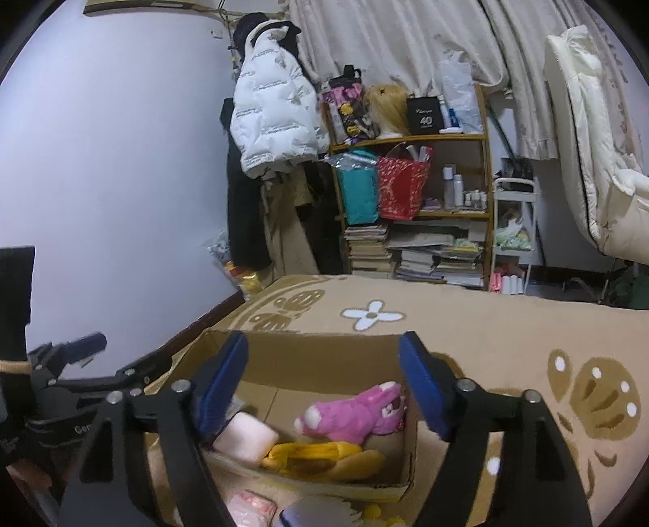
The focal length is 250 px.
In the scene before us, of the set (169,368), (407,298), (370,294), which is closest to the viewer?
(169,368)

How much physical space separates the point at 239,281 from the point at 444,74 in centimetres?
136.1

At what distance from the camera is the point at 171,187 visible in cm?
99.0

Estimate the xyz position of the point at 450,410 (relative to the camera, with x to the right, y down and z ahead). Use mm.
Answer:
(42, 47, 65)

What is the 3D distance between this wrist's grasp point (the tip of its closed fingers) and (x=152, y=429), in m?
0.096

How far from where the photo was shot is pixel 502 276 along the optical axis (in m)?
0.960

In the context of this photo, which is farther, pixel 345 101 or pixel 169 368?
pixel 345 101

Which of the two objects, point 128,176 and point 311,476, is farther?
point 128,176

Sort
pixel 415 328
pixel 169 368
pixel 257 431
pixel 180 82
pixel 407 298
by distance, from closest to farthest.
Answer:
1. pixel 169 368
2. pixel 257 431
3. pixel 415 328
4. pixel 407 298
5. pixel 180 82

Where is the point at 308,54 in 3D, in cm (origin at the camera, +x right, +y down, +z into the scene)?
(-8.1, -114.1, 96.2)

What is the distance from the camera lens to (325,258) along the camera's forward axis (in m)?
1.268

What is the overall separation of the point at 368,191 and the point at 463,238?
0.489 metres

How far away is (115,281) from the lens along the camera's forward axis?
2.668 ft

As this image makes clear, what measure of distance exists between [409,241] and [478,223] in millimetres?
337

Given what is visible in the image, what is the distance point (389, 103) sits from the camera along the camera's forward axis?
2.820 feet

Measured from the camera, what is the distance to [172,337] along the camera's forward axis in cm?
107.6

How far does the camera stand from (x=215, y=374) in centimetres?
8.0

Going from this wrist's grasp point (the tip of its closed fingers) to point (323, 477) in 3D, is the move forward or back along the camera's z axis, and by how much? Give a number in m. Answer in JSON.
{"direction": "forward", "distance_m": 0.019}

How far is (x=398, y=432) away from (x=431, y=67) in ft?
4.146

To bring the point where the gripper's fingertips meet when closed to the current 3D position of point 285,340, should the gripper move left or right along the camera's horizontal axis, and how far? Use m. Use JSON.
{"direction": "left", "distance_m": 0.043}

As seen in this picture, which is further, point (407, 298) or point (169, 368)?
point (407, 298)

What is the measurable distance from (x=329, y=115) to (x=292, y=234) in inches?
22.87

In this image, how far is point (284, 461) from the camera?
0.164 meters

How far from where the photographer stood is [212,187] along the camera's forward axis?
117.3 centimetres

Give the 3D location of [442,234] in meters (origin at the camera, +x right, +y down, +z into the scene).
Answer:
(0.539, -0.158, 1.047)

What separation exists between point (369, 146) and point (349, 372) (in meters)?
1.000

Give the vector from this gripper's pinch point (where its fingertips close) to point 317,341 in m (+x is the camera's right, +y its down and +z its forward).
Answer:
(-0.008, 0.039, 0.121)
